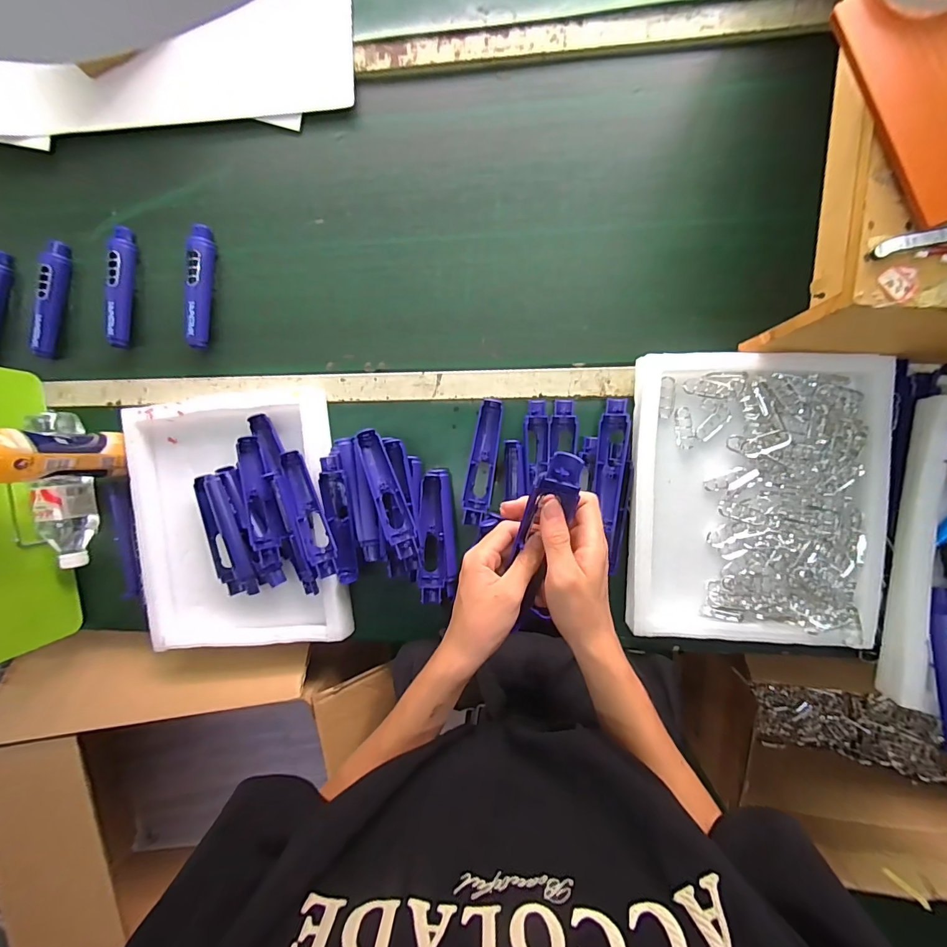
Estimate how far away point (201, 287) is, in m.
0.612
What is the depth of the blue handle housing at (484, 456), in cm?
60.6
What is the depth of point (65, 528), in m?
0.624
